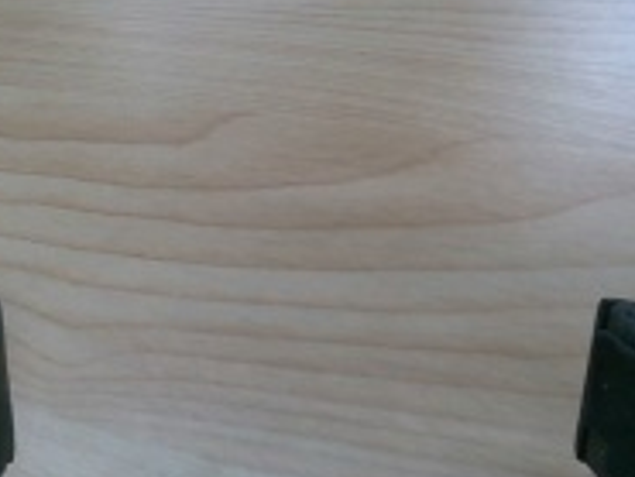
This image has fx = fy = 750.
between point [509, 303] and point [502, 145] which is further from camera point [502, 145]
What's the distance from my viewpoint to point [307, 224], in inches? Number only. 6.1
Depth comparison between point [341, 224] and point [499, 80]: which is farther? point [499, 80]
